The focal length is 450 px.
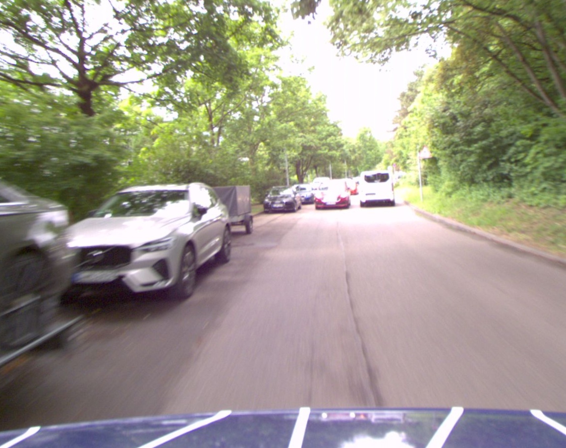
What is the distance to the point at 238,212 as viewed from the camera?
13.6 metres

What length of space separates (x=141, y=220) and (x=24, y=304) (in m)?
5.04

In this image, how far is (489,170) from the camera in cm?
1658

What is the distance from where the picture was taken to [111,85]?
14487mm

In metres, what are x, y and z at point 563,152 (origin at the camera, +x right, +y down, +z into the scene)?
(8.17, -2.09, 12.52)

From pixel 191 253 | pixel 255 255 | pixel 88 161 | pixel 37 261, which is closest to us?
pixel 37 261

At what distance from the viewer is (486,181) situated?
650 inches

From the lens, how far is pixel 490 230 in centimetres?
1240

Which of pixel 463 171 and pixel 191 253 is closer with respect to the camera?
pixel 191 253

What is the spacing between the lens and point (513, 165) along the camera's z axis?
610 inches

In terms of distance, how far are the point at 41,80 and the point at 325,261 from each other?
1071 cm

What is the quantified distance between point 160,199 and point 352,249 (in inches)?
214

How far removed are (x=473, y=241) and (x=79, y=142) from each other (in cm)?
955

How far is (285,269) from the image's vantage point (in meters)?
9.05

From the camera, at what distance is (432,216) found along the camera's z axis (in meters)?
18.2

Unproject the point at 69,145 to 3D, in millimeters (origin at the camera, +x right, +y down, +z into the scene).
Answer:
(-3993, -1513, 8629)

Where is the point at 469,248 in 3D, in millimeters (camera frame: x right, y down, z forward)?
(4430, 568, 10505)

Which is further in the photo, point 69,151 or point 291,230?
point 291,230

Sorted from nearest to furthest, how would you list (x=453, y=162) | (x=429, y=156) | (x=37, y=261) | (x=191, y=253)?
(x=37, y=261), (x=191, y=253), (x=453, y=162), (x=429, y=156)

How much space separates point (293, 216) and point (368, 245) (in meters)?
10.6

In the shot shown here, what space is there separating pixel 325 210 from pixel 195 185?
862 centimetres

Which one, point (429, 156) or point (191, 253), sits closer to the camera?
point (191, 253)

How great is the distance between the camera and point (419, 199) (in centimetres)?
2622
